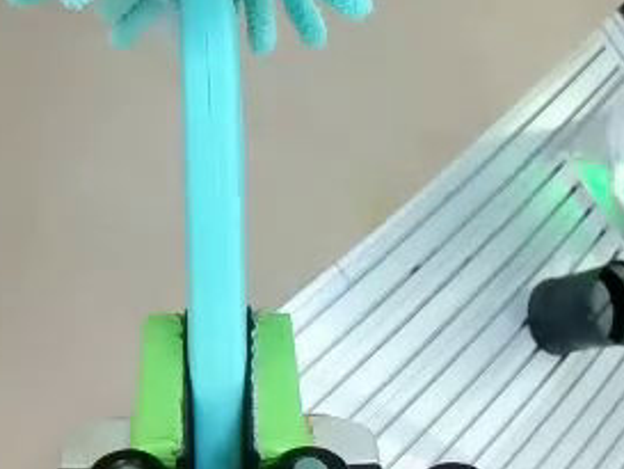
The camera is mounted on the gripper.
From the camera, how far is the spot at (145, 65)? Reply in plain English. Estimated at 54.6 centimetres.
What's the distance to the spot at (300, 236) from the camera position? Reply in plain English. 57.5 centimetres from the camera.
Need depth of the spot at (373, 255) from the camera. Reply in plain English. Maybe 75.9 centimetres.
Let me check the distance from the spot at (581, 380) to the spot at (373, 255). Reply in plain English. Looks like 27.8 centimetres.
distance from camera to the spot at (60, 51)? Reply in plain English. Maybe 52.4 centimetres.
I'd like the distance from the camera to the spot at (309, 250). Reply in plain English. About 57.6 centimetres.
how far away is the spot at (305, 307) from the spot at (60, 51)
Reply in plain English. Roughly 31.6 centimetres in a straight line.
